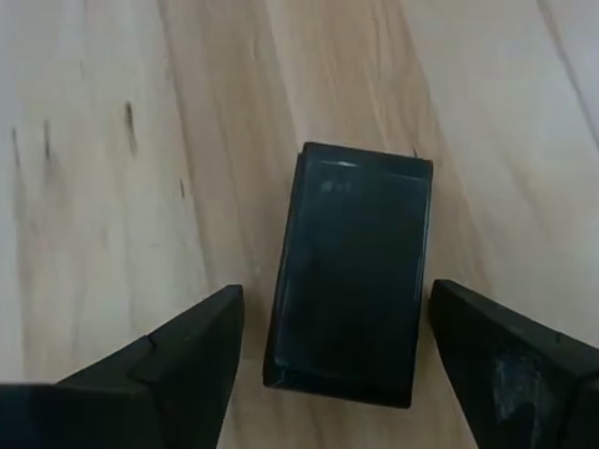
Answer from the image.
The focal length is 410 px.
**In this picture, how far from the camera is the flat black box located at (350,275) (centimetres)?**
About 9.5 centimetres

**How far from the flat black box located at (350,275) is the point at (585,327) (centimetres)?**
About 6.8 centimetres

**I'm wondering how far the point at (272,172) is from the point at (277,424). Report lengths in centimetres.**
About 6.9 centimetres

